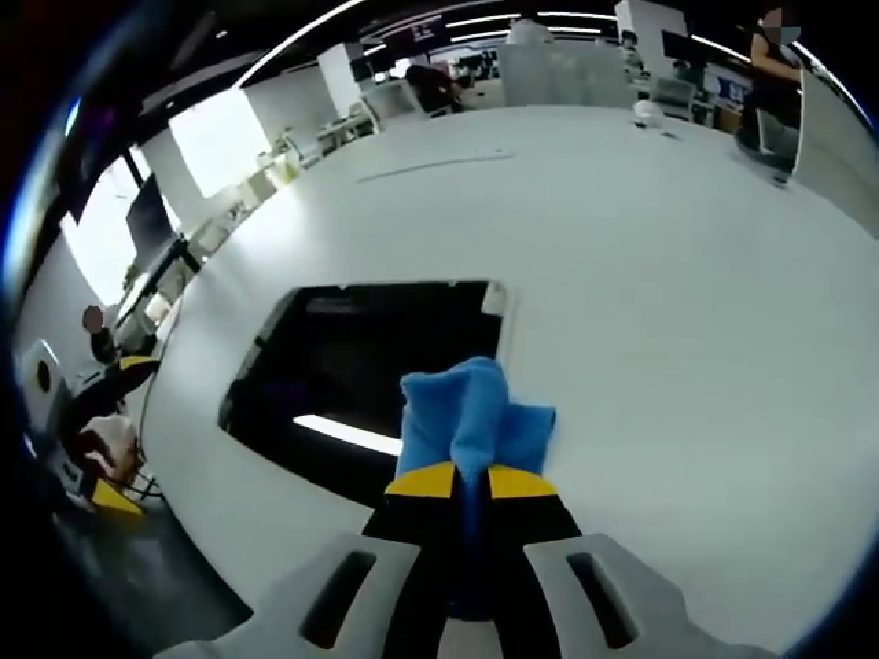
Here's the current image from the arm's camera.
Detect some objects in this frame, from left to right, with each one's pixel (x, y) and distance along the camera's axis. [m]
1. office chair: [387, 106]; 1.601 m
2. small white object: [495, 298]; 0.191 m

